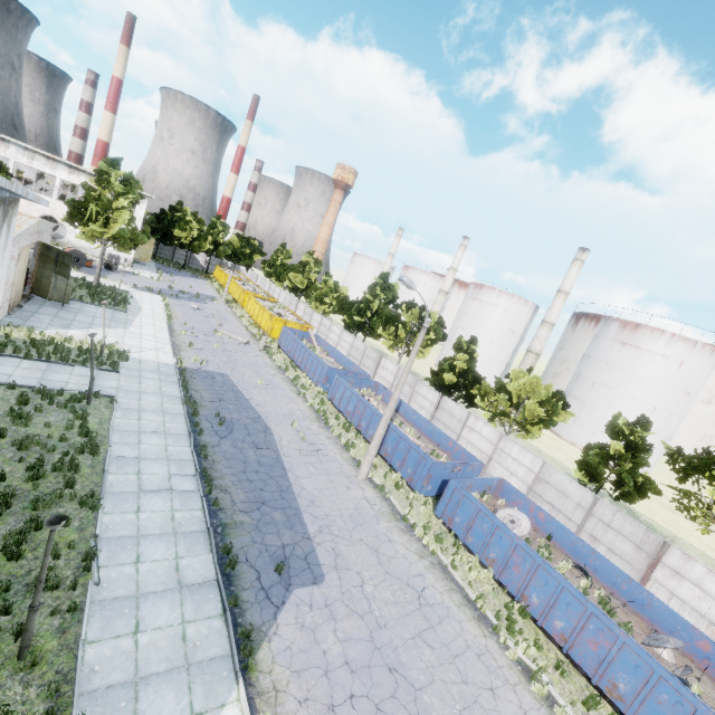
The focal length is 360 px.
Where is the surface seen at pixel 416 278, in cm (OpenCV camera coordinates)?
(1305, -1753, 7956)

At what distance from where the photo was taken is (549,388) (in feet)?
80.6

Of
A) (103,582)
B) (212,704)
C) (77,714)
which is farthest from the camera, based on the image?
(103,582)

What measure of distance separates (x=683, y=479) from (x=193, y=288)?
55.4 metres

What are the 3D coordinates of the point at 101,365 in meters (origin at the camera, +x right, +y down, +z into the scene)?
(-14.13, 0.46, 19.70)

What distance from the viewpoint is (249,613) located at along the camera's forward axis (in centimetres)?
973

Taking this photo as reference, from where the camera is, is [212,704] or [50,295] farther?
[50,295]

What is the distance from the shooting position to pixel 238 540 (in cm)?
1195

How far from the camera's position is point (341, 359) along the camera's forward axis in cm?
3566

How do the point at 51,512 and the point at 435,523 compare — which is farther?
the point at 435,523

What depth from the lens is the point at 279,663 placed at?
884 centimetres

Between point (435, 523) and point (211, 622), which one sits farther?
point (435, 523)

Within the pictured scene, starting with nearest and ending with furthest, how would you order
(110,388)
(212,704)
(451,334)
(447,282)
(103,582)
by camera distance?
(212,704) → (103,582) → (110,388) → (451,334) → (447,282)

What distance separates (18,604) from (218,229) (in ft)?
230

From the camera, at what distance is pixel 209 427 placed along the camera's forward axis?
1794 centimetres

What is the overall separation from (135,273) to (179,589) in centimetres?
4796

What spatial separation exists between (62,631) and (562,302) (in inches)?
2308

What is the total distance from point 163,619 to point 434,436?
18.5 metres

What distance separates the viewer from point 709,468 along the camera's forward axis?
703 inches

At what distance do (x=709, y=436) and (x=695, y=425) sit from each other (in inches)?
152

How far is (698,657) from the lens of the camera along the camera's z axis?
1270cm

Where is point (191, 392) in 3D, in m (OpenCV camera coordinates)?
(-9.56, 2.03, 20.59)

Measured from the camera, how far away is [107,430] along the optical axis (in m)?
14.8
